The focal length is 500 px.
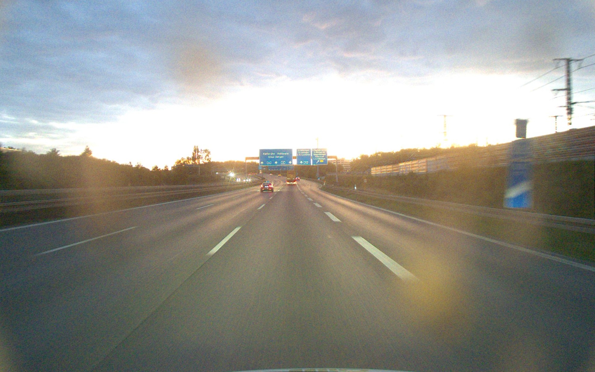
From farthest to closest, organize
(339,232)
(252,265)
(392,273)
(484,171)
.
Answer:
1. (484,171)
2. (339,232)
3. (252,265)
4. (392,273)

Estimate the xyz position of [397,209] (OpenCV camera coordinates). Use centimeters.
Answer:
(540, 142, 2847)

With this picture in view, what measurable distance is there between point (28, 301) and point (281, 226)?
11.3 m

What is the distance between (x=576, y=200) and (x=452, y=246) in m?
17.7

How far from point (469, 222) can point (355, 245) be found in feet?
26.0

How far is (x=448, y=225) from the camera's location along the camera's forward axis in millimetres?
17945

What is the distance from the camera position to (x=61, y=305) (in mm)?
6134

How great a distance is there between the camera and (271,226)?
17089mm

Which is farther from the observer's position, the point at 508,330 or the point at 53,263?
the point at 53,263

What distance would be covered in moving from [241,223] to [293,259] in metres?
8.75

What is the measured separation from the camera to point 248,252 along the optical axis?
11.0m

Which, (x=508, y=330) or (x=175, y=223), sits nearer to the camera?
(x=508, y=330)

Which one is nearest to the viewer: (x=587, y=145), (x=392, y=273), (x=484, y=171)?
(x=392, y=273)

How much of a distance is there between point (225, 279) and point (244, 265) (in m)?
1.40

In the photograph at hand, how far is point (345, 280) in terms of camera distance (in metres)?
7.80

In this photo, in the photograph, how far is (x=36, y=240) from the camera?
12.7m

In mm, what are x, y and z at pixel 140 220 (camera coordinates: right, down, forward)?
(-6239, 1385, 19248)

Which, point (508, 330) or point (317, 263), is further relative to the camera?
point (317, 263)

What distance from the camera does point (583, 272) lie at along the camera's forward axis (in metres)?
8.68

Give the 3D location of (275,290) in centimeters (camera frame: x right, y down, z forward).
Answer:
(-38, 143, 701)

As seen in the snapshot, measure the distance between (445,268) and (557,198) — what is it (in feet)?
73.4

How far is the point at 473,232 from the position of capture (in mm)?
15726

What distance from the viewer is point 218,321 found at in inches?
218
